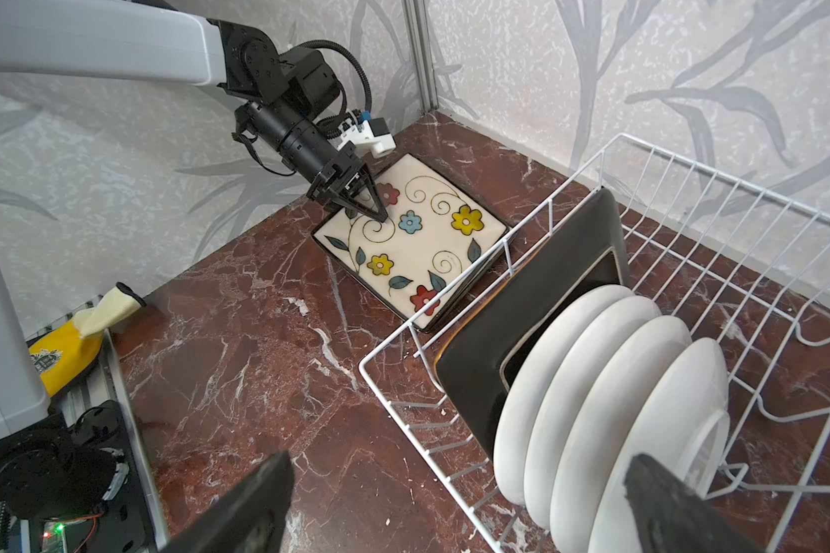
Right now, the flowered plate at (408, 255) is 42.1 cm from the gripper tips.
